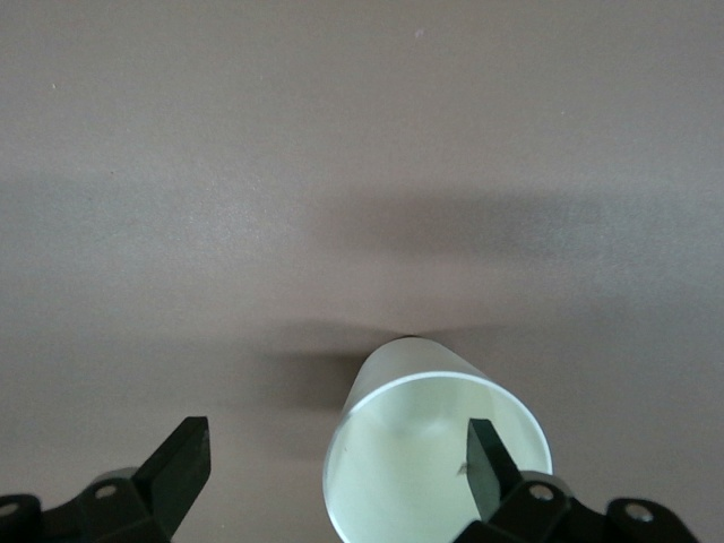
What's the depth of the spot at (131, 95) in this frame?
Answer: ~0.211 metres
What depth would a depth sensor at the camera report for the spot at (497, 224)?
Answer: ~0.220 metres
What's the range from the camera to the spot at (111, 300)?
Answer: ~0.223 metres
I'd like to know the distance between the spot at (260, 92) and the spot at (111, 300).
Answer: ~0.129 metres
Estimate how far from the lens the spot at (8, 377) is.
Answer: ~0.227 metres
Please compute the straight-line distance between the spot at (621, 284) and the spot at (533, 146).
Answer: ~0.085 metres
